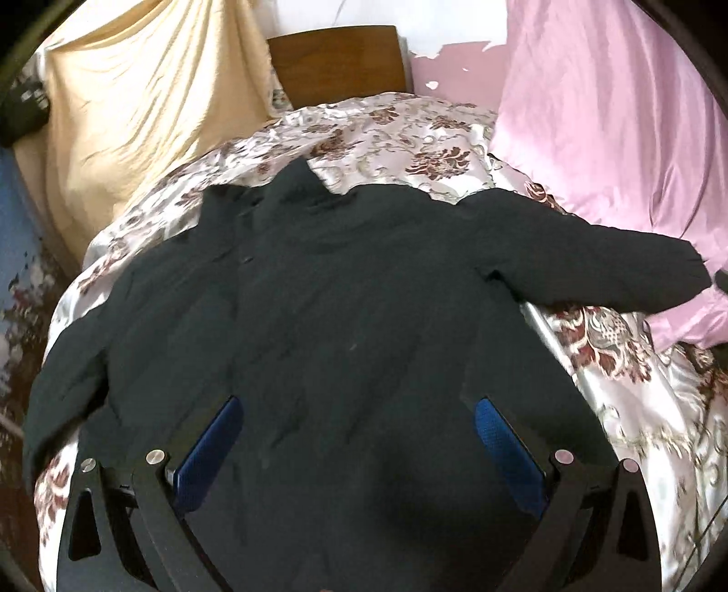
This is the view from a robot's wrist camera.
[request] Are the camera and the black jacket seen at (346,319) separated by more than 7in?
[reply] Yes.
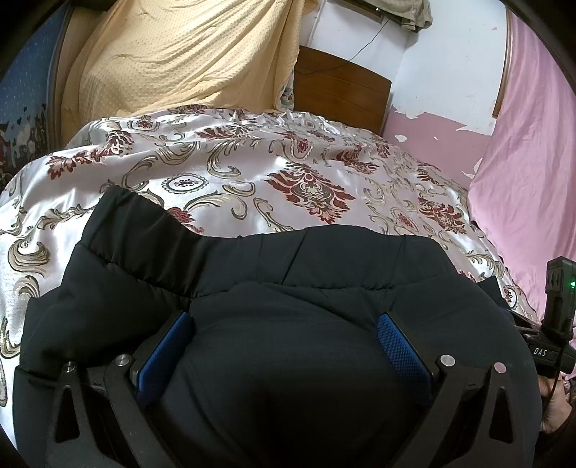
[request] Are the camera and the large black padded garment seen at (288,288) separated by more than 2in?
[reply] Yes.
